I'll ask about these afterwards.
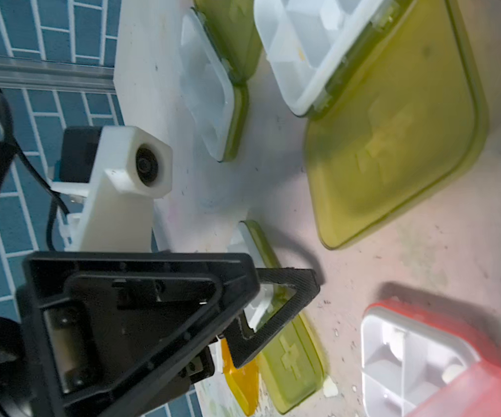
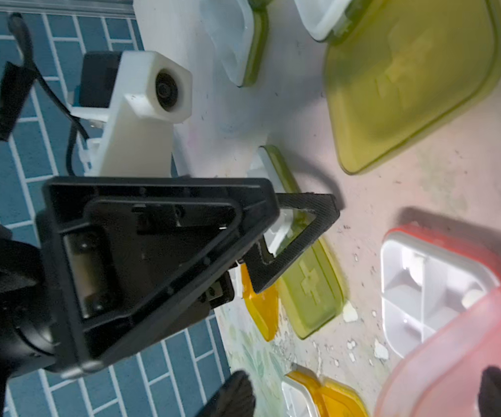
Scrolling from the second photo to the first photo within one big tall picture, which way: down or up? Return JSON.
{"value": "up"}
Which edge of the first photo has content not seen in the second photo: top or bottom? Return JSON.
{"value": "top"}
